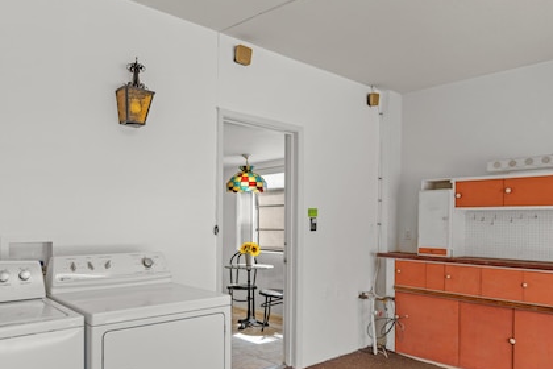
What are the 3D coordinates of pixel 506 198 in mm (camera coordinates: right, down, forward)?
(1864, 126, 3753)

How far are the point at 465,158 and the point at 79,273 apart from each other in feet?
12.0

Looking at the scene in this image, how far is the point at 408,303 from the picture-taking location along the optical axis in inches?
163

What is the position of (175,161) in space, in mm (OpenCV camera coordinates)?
(-673, -150, 2903)

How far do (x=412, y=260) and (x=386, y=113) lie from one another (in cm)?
155

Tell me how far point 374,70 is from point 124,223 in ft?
8.65

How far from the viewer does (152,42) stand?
2836mm

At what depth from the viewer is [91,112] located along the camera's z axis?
2.52 metres

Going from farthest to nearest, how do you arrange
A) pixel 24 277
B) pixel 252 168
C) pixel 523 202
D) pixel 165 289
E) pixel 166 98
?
pixel 252 168 → pixel 523 202 → pixel 166 98 → pixel 165 289 → pixel 24 277

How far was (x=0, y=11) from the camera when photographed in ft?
7.32

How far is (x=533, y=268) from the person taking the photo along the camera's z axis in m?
3.43

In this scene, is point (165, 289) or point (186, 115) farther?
point (186, 115)

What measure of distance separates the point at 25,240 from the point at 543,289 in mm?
3544

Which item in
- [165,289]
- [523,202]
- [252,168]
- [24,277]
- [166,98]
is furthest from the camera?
[252,168]

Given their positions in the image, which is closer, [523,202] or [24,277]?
[24,277]

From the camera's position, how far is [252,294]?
5.67 meters

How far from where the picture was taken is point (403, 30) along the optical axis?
3283mm

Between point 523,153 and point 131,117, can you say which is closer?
point 131,117

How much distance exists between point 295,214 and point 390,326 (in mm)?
1565

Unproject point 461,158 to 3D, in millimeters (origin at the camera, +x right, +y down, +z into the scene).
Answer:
(1768, -232, 4427)

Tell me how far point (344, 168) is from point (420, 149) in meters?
1.01

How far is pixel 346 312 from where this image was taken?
415cm

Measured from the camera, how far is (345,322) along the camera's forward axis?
13.6 feet
